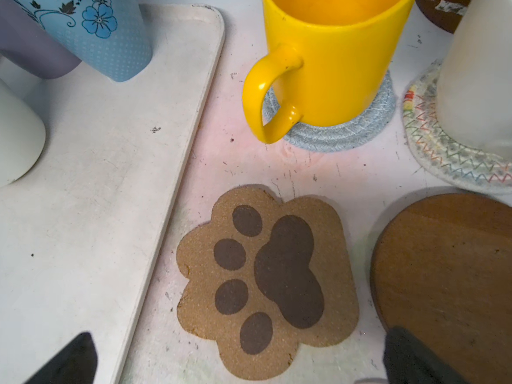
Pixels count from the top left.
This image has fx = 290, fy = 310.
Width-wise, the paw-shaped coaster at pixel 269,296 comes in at 12 centimetres.
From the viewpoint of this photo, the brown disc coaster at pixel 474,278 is 17 centimetres away.
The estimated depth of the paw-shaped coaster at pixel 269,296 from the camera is 20 centimetres.
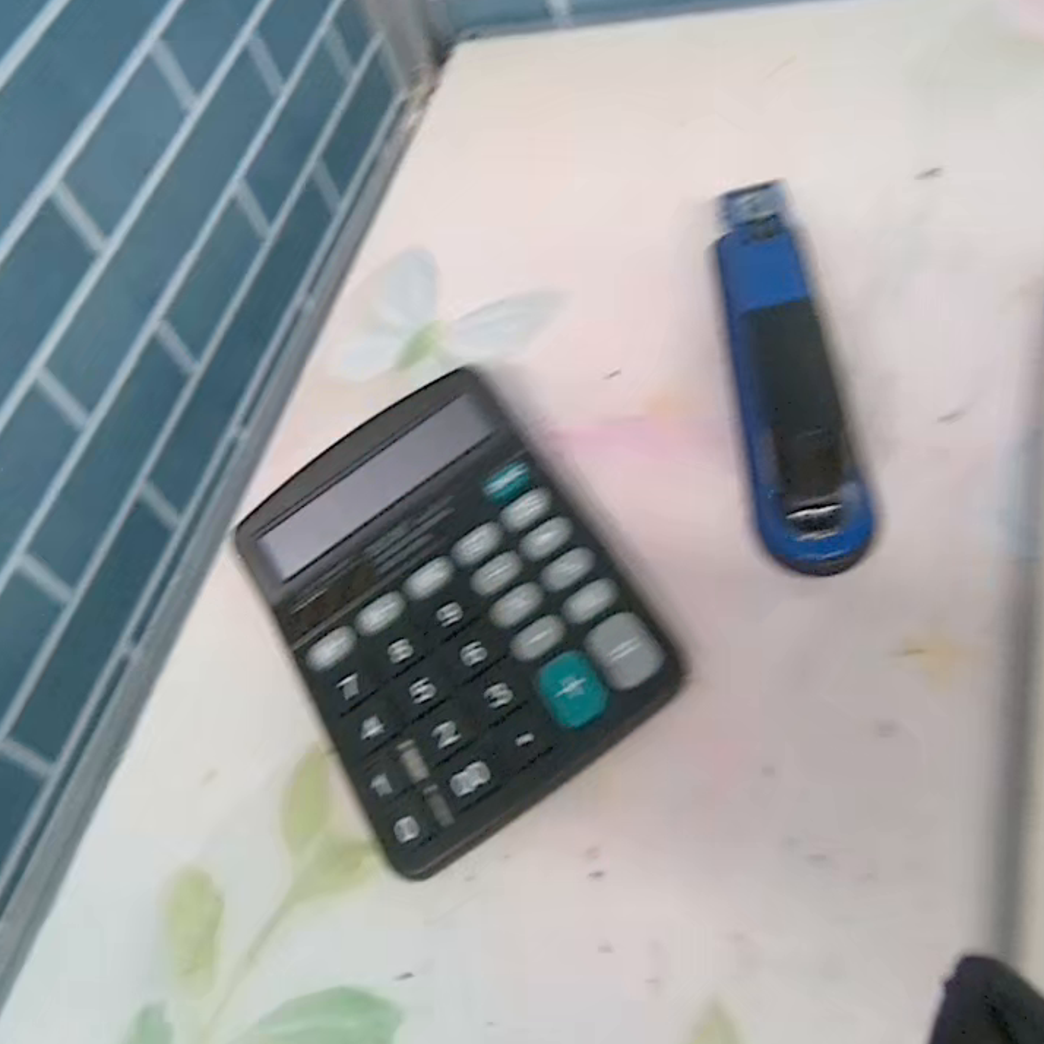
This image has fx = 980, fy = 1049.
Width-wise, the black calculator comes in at 12 centimetres.
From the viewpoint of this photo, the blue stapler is 31 centimetres away.
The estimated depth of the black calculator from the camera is 35 centimetres.
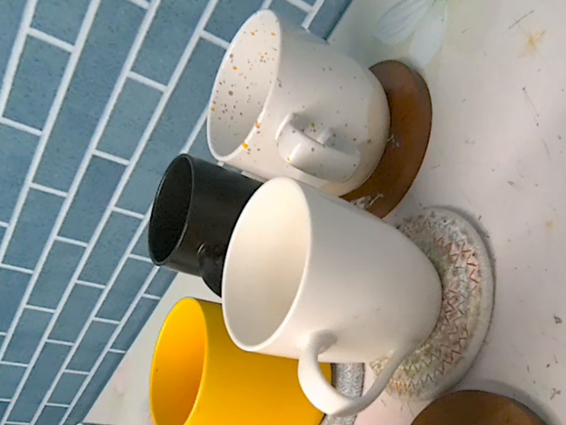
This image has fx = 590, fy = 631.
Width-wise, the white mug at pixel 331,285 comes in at 11 centimetres.
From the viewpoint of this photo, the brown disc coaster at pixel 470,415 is 29 centimetres away.
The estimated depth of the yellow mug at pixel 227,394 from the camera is 34 centimetres.
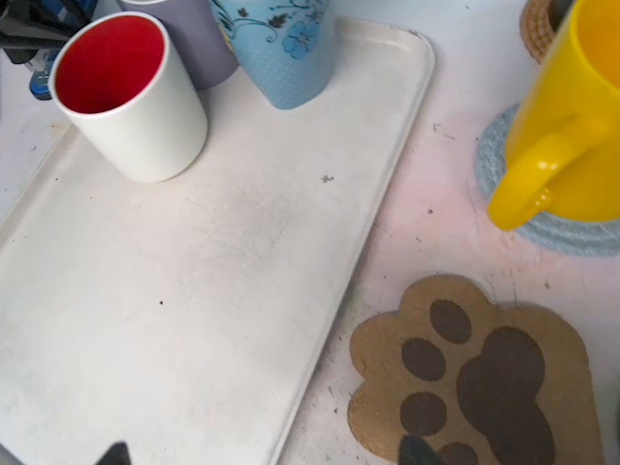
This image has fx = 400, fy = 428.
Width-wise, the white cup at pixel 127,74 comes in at 8 centimetres.
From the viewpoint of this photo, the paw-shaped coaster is 21 centimetres away.
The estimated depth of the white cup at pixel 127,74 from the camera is 30 centimetres.
